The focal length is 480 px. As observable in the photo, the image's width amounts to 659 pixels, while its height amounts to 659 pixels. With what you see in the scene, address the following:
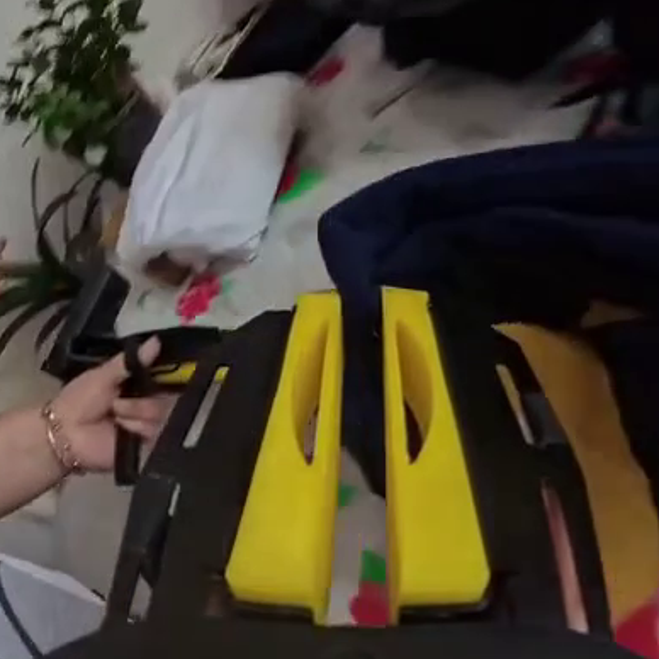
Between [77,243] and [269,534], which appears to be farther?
[77,243]

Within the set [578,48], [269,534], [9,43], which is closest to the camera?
[269,534]

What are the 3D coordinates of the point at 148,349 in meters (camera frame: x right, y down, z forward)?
(-0.151, 0.017, 0.382)

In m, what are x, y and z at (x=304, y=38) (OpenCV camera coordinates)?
(-0.050, -0.569, 0.828)

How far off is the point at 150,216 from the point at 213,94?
0.772ft

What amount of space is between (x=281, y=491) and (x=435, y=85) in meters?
0.651

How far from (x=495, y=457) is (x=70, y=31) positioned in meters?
1.113

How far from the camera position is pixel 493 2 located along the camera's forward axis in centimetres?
40.4

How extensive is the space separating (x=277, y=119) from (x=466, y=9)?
0.325 metres

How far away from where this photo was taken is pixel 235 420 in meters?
0.084

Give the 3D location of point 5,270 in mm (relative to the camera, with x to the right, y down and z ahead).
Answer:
(-977, -166, 1238)

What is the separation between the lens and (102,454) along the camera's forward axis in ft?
1.255

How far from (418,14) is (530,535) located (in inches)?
20.66

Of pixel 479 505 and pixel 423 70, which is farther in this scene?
pixel 423 70

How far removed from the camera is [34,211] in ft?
4.039

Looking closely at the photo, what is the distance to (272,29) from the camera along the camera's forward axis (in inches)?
36.42

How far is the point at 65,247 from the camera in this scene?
1.328m

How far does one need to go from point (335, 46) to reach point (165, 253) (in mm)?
541

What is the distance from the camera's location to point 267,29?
3.097 ft

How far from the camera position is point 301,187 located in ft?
2.109

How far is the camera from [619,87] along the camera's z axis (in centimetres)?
40.6

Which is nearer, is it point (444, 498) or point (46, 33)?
point (444, 498)

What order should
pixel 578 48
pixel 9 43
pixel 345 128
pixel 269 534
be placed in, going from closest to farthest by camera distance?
pixel 269 534 → pixel 578 48 → pixel 345 128 → pixel 9 43
